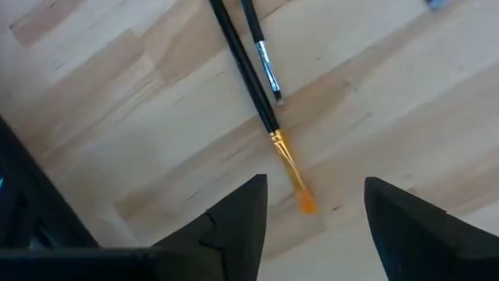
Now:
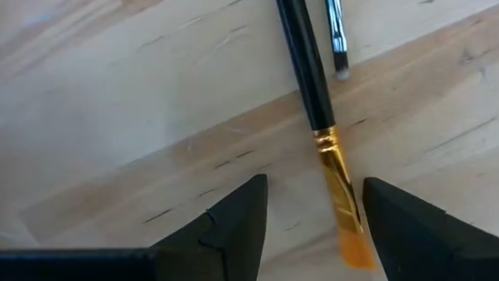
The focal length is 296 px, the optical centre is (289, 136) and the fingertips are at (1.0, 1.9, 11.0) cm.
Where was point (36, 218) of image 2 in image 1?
[122, 205]
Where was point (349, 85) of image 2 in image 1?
[285, 107]
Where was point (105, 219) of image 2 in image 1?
[162, 202]
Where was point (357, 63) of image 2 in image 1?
[287, 95]
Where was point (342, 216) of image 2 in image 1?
[295, 183]
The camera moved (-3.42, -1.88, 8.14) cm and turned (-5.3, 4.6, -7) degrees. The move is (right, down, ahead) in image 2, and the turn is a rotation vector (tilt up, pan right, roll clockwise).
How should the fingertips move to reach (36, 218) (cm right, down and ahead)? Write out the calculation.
Match in image 1: (122, 205)
Lens distortion: small
With the camera's turn undone = (122, 205) rotated by (5.3, -4.6, 7) degrees = (86, 157)
Parallax in y = 157 - 218 = -61 px
Pixels from centre = 157 - 136 = 21 px
Depth = (focal length * move down - pixels from centre * move ahead) / parallax = (296 * (-1.88) - 21 * 8.14) / (-61) = (-556.48 - 170.94) / (-61) = -727.42 / (-61) = 11.9 cm
Right of the camera: about -10.3 cm
Down from the camera: about 3.4 cm
From the fingertips = (right, down, depth) - fingertips = (-10.3, 3.4, 11.9) - (1.0, 1.9, 11.0) = (-11.3, 1.5, 0.9) cm
Between the fingers? no
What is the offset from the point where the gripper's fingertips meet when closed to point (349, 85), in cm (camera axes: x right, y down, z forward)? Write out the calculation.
Match in image 1: (285, 107)
Lens distortion: small
With the camera's turn undone = (285, 107) rotated by (5.3, -4.6, 7) degrees = (266, 77)
Parallax in x = 266 - 349 = -83 px
Pixels from centre = 266 - 289 = -23 px
Depth = (focal length * move right - pixels from centre * move ahead) / parallax = (296 * (-3.42) - (-23) * 8.14) / (-83) = (-1012.32 - (-187.22)) / (-83) = -825.1 / (-83) = 9.9 cm
Right of the camera = (x - centre x) * depth / focal length = (349 - 289) * 9.9 / 296 = 2.0 cm
Down from the camera = (y - centre y) * depth / focal length = (85 - 136) * 9.9 / 296 = -1.7 cm
From the fingertips = (right, down, depth) - fingertips = (2.0, -1.7, 9.9) - (1.0, 1.9, 11.0) = (1.0, -3.6, -1.1) cm
Between the fingers? no
